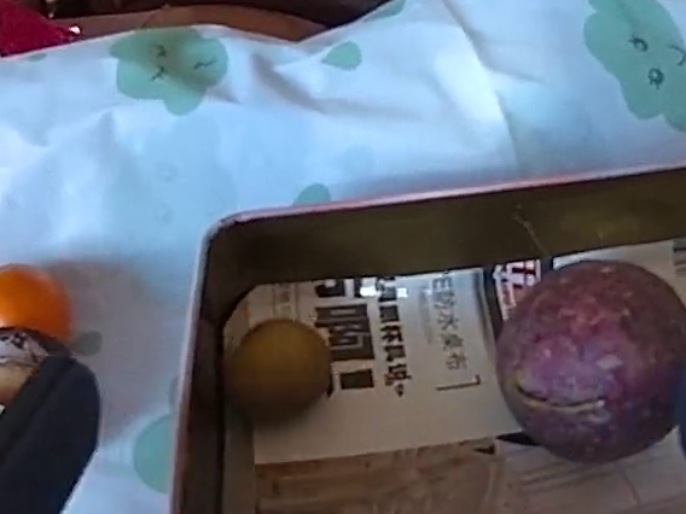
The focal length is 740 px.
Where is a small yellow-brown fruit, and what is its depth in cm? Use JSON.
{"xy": [274, 372], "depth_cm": 18.7}
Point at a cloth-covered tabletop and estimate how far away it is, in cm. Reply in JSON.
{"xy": [117, 155], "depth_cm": 23.1}
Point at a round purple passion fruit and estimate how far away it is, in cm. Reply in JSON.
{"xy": [594, 360], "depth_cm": 15.1}
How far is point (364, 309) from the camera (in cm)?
21.6
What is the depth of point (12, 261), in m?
0.224
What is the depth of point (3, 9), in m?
1.295
